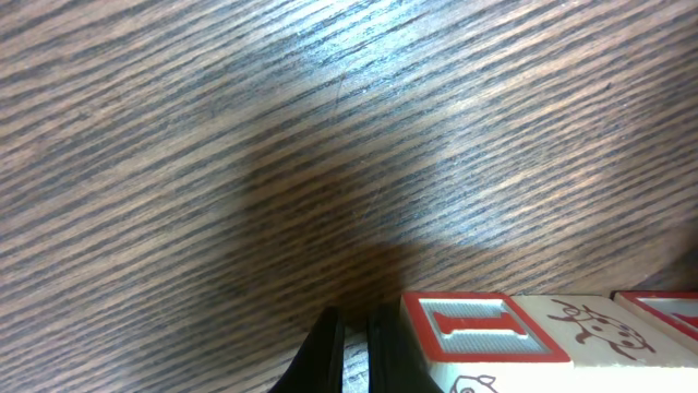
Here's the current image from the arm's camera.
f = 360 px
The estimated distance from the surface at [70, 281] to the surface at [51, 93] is forty-seven millimetres.
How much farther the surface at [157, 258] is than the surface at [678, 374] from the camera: twenty-one millimetres.
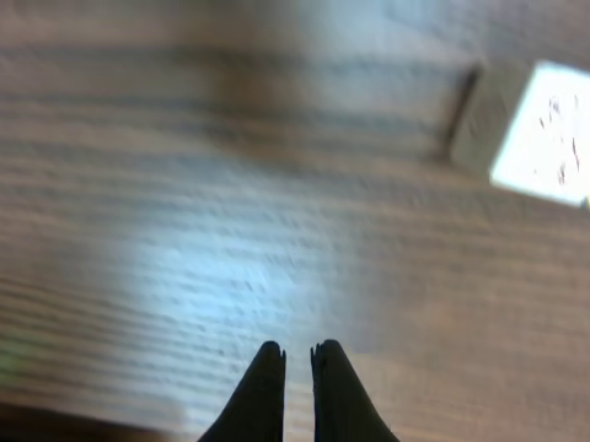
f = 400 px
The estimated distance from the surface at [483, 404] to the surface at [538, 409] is twenty-eight millimetres.
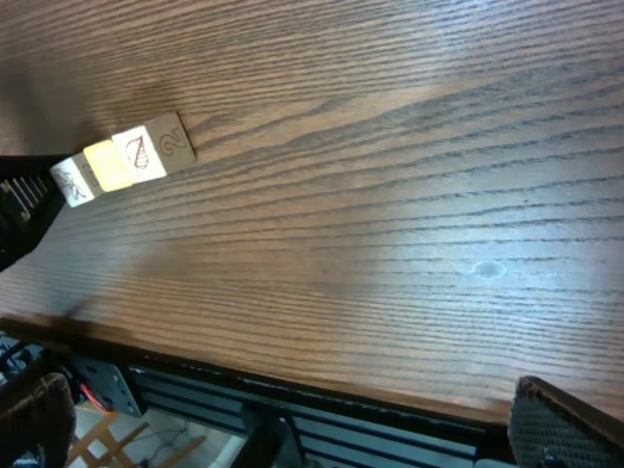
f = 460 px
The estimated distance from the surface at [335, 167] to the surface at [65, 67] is one hundred ninety-seven millimetres.
